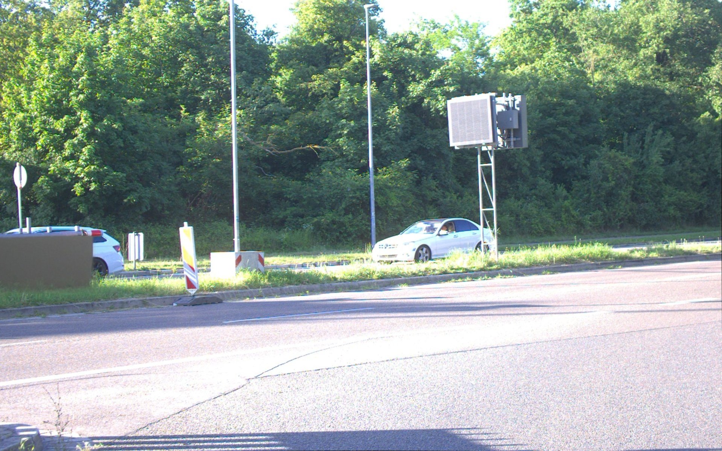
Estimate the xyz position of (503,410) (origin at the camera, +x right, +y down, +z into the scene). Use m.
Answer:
(1.10, 1.42, 9.76)

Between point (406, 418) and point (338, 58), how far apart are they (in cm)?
5470

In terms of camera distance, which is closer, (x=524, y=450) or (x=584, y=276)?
(x=524, y=450)

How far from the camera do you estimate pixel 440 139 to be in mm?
59128

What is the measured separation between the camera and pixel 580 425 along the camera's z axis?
29.5 feet

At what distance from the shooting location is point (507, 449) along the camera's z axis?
8.18 metres

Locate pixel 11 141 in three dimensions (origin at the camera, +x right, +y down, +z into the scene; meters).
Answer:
(-13.89, -3.16, 51.53)

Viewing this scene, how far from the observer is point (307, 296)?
74.3ft

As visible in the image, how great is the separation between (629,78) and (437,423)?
212ft

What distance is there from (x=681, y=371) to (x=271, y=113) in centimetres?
4800

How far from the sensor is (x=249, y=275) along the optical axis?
76.8 ft

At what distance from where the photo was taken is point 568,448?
8.12 meters

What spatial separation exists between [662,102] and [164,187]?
32.2m

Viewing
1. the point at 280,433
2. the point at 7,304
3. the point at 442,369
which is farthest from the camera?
the point at 7,304

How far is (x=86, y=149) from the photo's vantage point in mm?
48077

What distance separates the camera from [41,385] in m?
11.5

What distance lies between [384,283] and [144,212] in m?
26.8

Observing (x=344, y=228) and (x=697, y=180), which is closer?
(x=344, y=228)

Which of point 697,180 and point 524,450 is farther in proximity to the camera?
point 697,180

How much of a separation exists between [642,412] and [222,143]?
150ft

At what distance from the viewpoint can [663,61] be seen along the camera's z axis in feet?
235

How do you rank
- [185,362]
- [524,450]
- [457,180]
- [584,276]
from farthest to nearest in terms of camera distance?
[457,180], [584,276], [185,362], [524,450]

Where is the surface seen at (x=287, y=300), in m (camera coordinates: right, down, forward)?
(-1.19, 1.32, 21.56)
